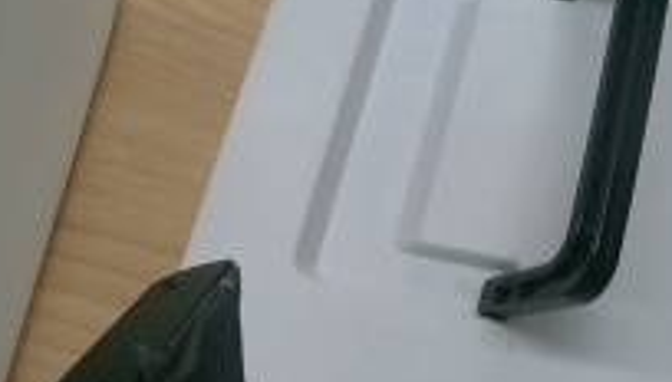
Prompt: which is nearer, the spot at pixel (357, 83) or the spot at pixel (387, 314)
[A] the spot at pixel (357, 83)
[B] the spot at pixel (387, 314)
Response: [B]

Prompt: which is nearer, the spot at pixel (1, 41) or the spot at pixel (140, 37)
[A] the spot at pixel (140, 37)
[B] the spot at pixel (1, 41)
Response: [B]

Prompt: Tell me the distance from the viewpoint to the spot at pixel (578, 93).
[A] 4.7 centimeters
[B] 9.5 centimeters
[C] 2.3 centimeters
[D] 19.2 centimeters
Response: [D]

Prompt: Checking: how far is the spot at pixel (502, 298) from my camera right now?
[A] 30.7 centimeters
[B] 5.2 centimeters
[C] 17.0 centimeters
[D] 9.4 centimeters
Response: [C]

